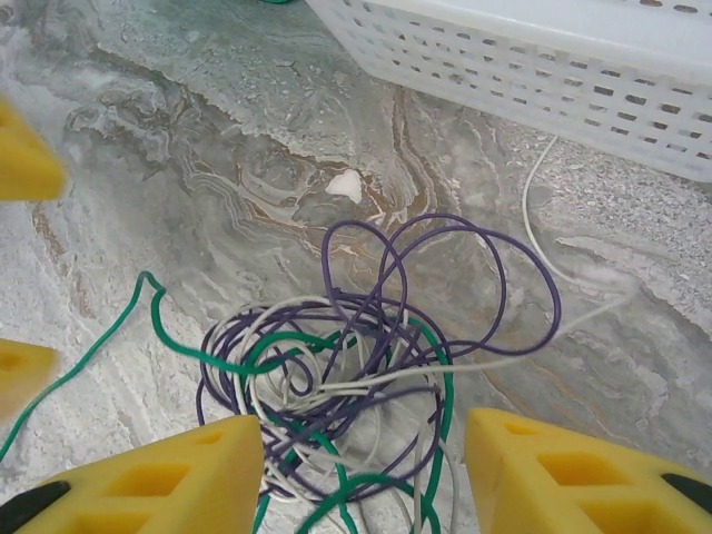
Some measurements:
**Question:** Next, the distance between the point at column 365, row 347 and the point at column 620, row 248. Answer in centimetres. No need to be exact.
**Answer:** 12 cm

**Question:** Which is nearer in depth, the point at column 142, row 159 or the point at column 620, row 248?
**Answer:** the point at column 620, row 248

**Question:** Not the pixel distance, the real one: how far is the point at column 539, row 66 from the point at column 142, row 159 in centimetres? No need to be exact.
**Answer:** 24 cm

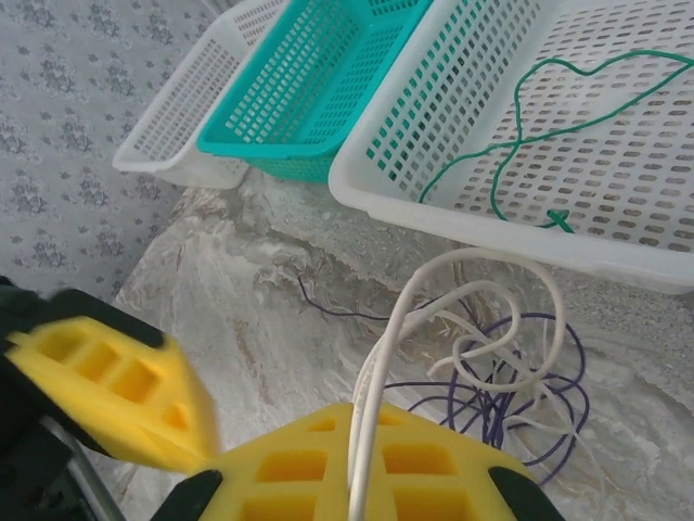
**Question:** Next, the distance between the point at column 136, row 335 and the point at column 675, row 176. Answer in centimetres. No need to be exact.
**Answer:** 33 cm

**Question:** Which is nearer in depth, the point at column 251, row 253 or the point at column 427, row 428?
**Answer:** the point at column 427, row 428

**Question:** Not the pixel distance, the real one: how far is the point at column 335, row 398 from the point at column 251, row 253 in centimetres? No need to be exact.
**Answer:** 23 cm

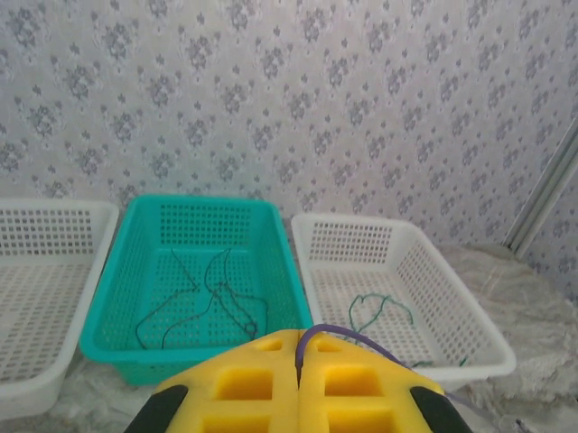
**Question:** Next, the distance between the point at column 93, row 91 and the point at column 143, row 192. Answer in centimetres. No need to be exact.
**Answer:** 18 cm

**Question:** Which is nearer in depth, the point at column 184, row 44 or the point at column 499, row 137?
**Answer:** the point at column 184, row 44

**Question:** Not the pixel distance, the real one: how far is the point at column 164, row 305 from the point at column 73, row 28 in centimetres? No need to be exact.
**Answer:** 43 cm

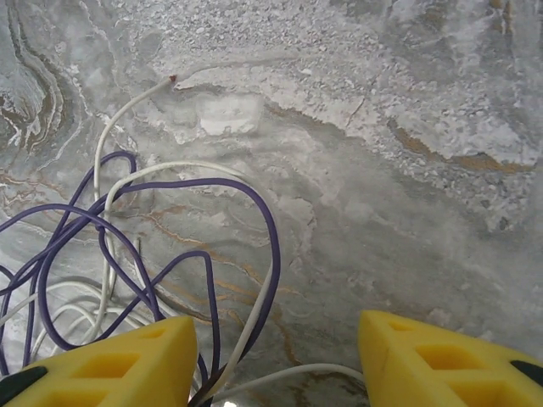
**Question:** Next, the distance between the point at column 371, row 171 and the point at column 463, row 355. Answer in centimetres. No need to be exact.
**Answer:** 5 cm

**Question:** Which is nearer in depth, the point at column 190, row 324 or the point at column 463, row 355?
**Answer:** the point at column 463, row 355

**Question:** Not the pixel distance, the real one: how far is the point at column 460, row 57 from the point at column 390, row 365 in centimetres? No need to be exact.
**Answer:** 9 cm

